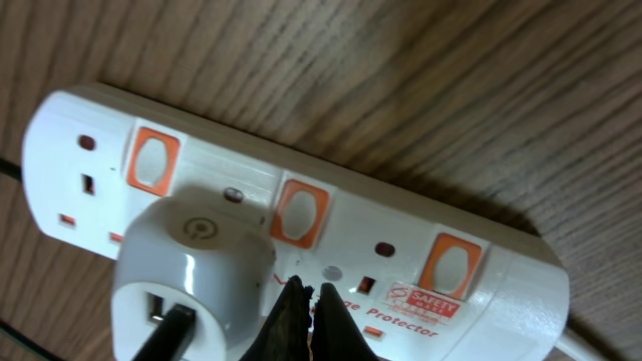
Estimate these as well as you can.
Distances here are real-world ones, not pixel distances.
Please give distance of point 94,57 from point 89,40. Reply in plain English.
Straight line: 0.6 cm.
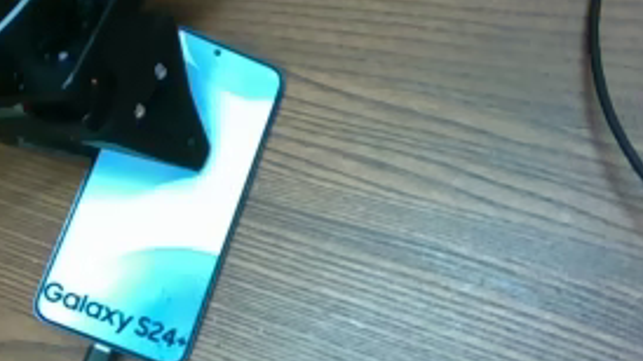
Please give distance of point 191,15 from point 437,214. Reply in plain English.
Straight line: 16.9 cm.
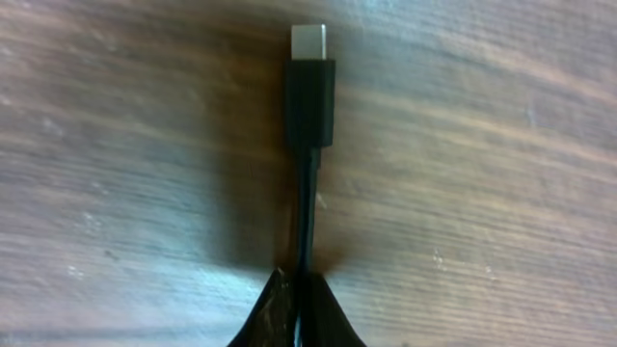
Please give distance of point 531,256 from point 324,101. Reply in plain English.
Straight line: 8.7 cm.
